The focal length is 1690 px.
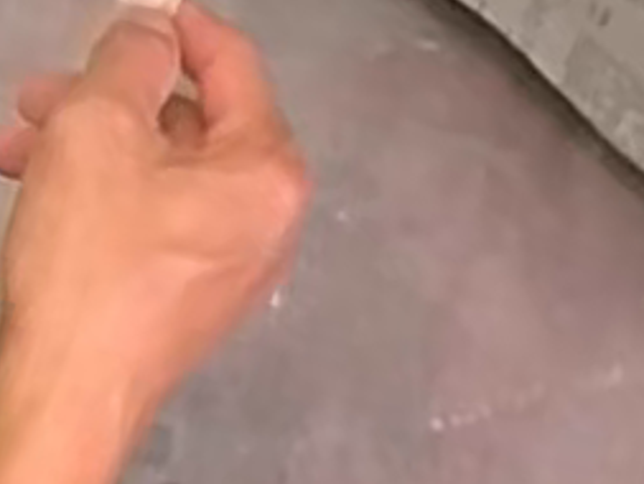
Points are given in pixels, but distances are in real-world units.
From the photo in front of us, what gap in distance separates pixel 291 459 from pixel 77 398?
31.0 centimetres

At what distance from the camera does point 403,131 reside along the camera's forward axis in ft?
2.51

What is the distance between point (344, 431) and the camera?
0.72 m

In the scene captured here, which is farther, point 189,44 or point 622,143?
point 622,143

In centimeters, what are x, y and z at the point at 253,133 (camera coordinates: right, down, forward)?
(-1.9, -2.9, 46.0)

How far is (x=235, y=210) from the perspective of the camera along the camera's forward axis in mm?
444

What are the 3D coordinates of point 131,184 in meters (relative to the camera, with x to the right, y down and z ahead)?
(-0.049, -0.015, 0.433)

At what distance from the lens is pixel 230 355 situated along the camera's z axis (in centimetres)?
72.8

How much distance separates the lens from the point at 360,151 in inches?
29.94

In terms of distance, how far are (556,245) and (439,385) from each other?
84 millimetres

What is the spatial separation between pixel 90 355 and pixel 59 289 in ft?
0.06

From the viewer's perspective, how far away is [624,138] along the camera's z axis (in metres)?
0.73

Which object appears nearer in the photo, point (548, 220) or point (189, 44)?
point (189, 44)

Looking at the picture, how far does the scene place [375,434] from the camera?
72.4 cm

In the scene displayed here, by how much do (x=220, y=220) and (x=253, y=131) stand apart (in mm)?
32

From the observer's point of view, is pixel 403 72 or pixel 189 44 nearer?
pixel 189 44

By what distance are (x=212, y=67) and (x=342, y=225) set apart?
0.924 ft

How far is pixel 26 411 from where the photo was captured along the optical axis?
41.4 centimetres

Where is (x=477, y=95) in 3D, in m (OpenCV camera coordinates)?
(0.070, -0.066, 0.772)

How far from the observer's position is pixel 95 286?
421 millimetres

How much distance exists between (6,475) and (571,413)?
370 millimetres
